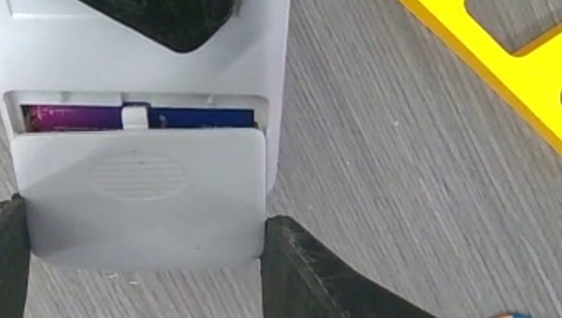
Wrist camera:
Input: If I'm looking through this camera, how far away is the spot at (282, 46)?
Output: Somewhere near 0.12 m.
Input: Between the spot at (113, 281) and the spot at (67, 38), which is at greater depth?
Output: I'd go with the spot at (113, 281).
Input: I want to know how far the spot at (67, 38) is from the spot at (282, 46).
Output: The distance is about 0.04 m.
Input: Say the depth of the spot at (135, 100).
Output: Around 0.13 m.
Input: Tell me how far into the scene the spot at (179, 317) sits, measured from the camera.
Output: Around 0.29 m.
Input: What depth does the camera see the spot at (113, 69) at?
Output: Looks like 0.12 m.
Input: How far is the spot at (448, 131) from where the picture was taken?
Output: It's about 0.31 m away.
